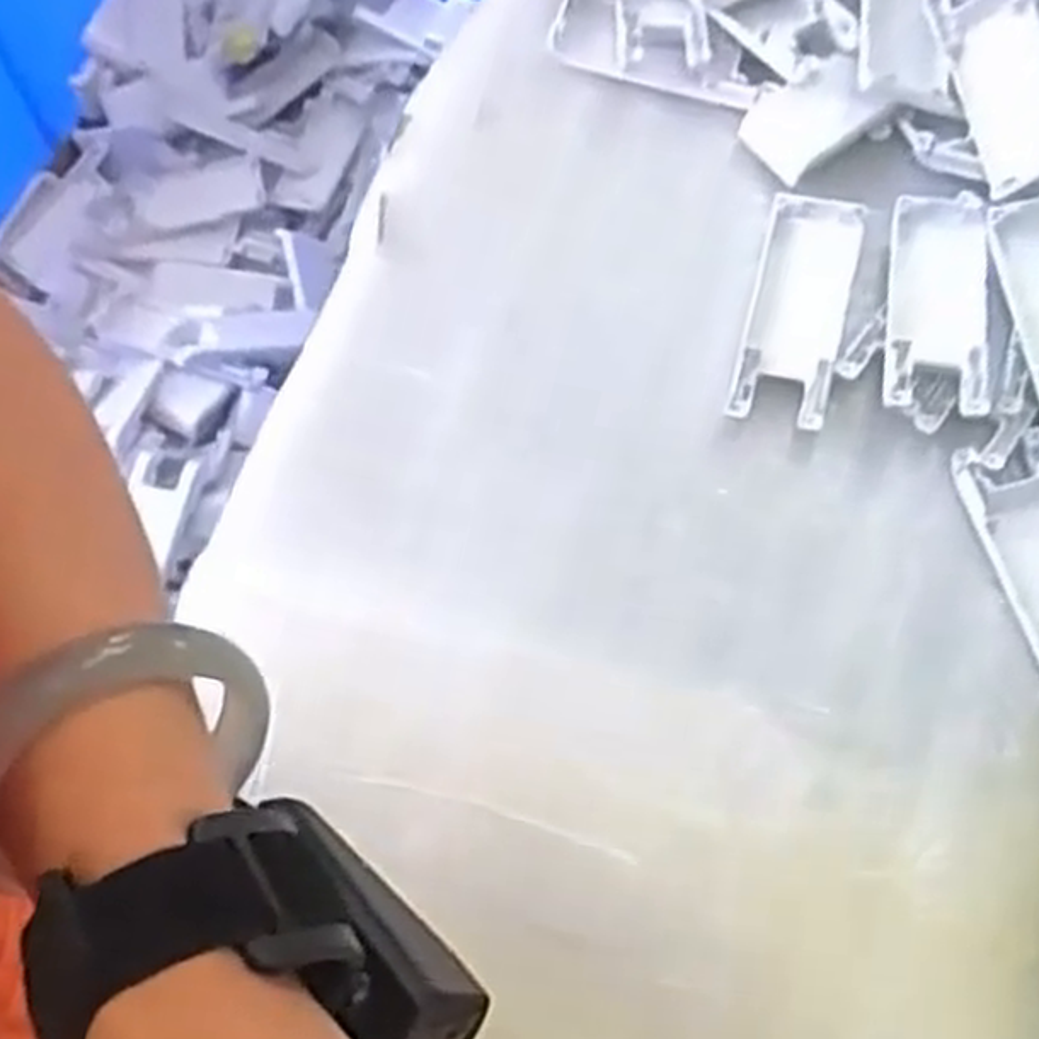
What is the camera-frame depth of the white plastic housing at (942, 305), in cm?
52.8
